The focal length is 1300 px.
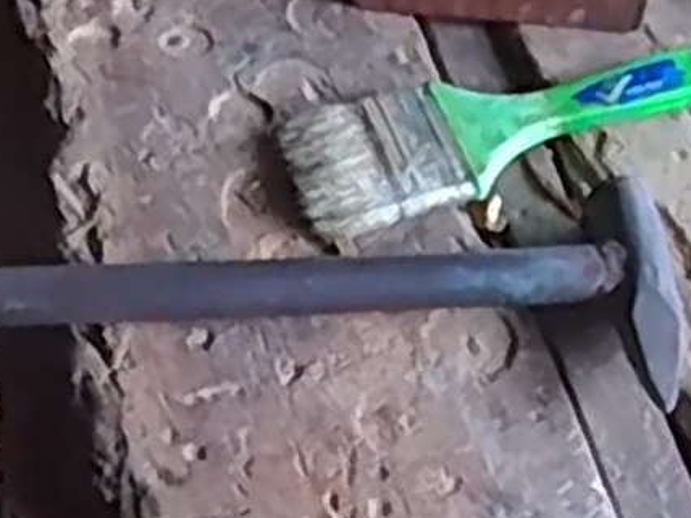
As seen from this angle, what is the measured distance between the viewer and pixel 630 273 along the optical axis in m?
0.471

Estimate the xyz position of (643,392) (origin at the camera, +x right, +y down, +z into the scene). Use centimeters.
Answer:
(11.0, 4.9, 47.4)

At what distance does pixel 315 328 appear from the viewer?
1.582ft

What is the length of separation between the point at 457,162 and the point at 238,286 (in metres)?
0.106

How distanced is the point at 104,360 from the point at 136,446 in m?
0.038

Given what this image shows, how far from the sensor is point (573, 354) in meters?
0.485

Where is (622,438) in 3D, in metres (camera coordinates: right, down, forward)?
(0.100, 0.064, 0.465)

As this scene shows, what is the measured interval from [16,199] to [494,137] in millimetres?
194

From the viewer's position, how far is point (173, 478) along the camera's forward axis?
44.3cm

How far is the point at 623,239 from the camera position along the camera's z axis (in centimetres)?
48.2

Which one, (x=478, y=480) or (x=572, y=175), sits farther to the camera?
(x=572, y=175)

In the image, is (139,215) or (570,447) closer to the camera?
(570,447)

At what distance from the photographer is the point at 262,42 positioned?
576mm

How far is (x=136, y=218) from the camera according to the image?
0.513 m

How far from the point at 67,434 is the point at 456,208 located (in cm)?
17.2

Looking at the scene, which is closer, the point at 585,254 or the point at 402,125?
the point at 585,254

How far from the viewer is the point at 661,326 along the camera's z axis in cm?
45.8

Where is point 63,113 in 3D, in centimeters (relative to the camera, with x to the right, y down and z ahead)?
(-11.8, -6.1, 54.7)

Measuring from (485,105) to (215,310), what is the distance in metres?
0.146

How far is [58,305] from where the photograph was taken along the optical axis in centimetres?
47.2

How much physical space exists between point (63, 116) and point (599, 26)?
0.236 meters
